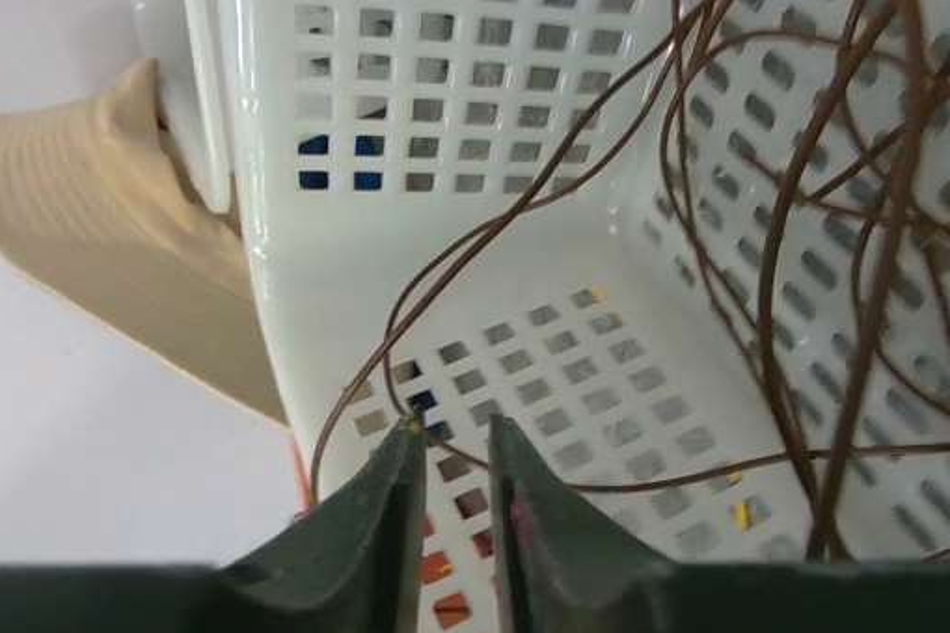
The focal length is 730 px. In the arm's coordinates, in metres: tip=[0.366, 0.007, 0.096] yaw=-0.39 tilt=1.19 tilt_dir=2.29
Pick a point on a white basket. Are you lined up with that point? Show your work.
White basket: pixel (574, 330)
Spot straight below the gripper: (742, 358)
Offset right in the image ≈ -0.037 m
Offset up in the image ≈ -0.003 m
Image right, in the arm's axes = (cos(yaw), sin(yaw)) = (cos(-0.39), sin(-0.39)) = (0.925, -0.380)
Image up, in the arm's axes = (-sin(yaw), cos(yaw)) = (0.380, 0.925)
Move = offset right * image right + offset up * image up = -0.037 * (0.925, -0.380) + (-0.003) * (0.380, 0.925) = (-0.035, 0.011) m
Goal = tip + move = (0.366, 0.007) + (-0.035, 0.011) = (0.331, 0.018) m
Distance to move = sqrt((-0.035)^2 + 0.011^2) = 0.037 m
Lined up (within 0.02 m)? 0.037 >= 0.02, so no
